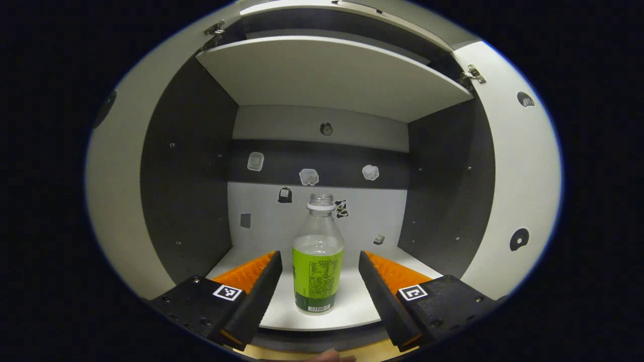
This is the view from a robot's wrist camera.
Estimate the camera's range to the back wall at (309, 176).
0.37 m
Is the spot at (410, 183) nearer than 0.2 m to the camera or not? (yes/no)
no
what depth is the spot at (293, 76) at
0.23 m
